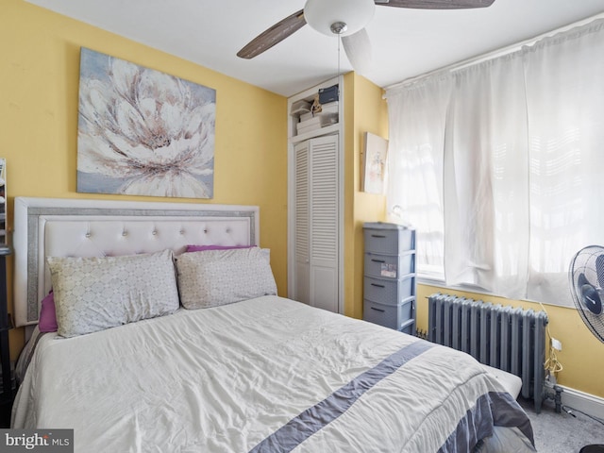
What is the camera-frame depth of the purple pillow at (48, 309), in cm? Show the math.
Opposite edges: (49, 291), (54, 331)
True span across the line of sight: about 21.8 cm
Span in the image = sqrt((54 - 49)^2 + (331 - 291)^2) = 40 px
Focal length: about 280 px
Distance from the camera = focal length * true span / span in the image = 280 * 21.8 / 40 = 152.6 cm
